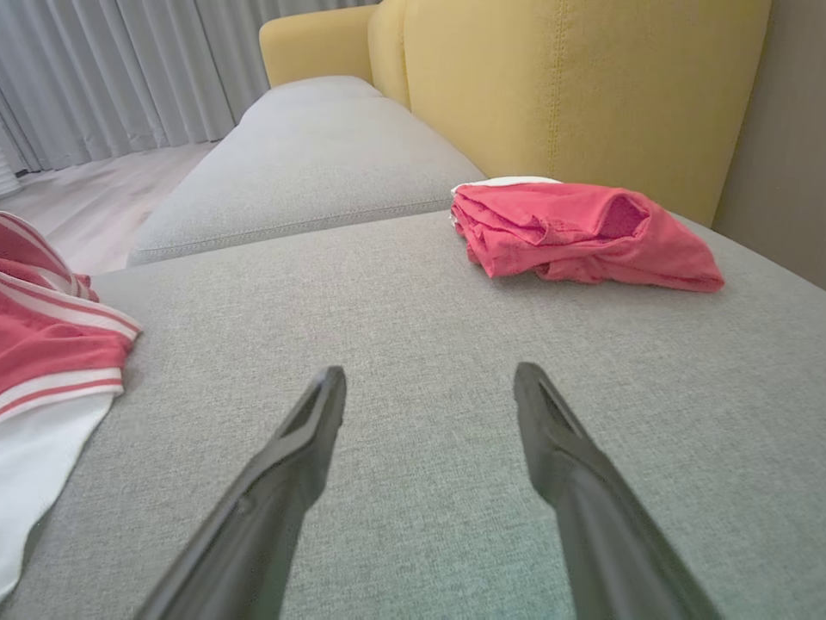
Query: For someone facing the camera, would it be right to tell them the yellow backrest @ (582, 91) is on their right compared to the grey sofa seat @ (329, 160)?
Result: no
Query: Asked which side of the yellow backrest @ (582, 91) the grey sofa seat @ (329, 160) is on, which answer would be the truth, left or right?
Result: left
